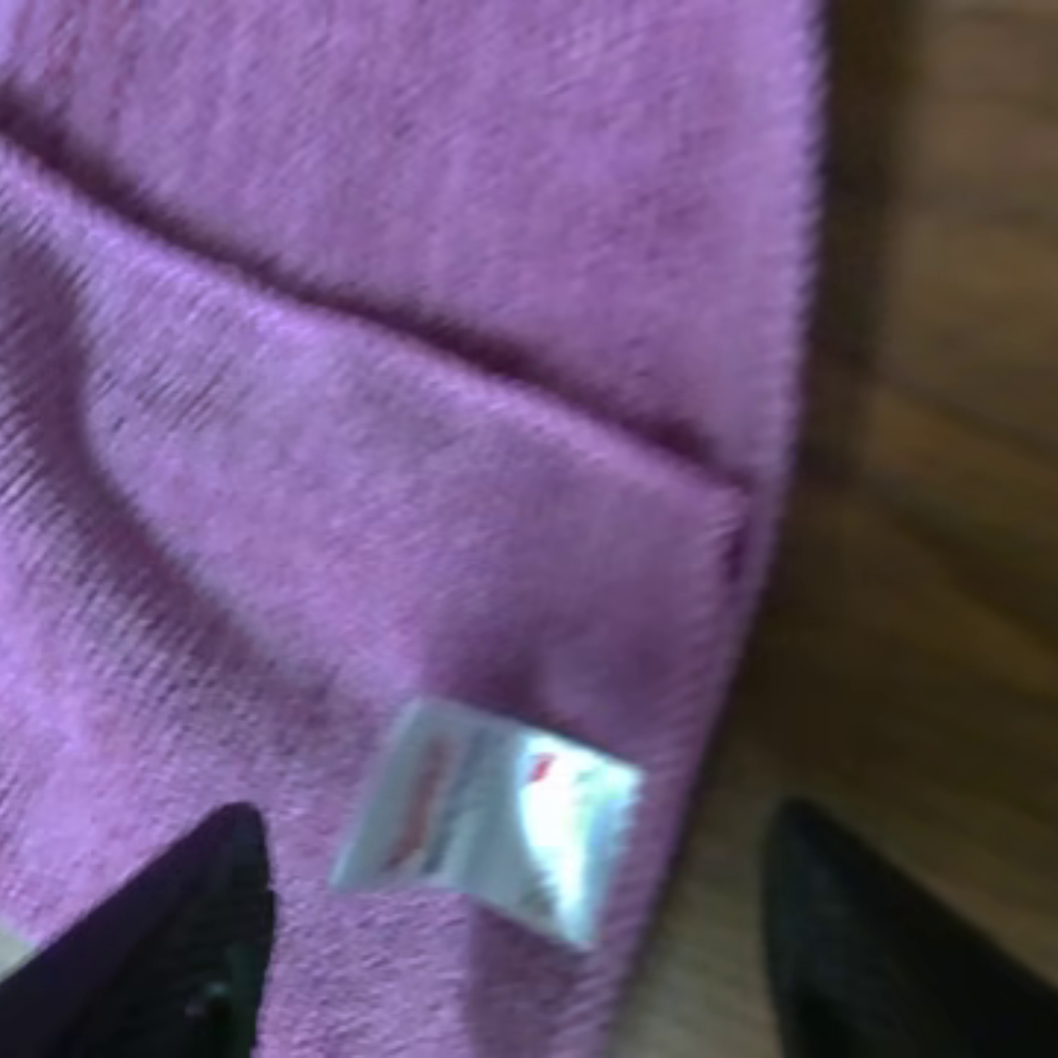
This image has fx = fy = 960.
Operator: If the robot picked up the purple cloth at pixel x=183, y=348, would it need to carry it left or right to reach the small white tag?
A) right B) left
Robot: A)
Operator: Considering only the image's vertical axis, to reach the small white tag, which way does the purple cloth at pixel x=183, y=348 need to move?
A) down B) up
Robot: A)
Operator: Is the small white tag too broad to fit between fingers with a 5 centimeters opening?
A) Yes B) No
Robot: B)
